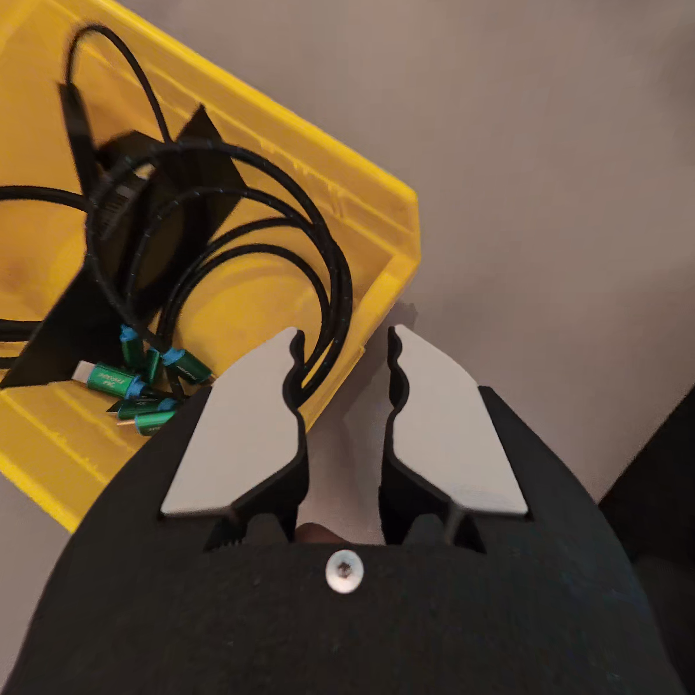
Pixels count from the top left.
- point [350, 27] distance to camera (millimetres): 262
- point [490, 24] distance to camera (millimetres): 250
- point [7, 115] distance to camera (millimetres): 216
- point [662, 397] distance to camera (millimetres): 216
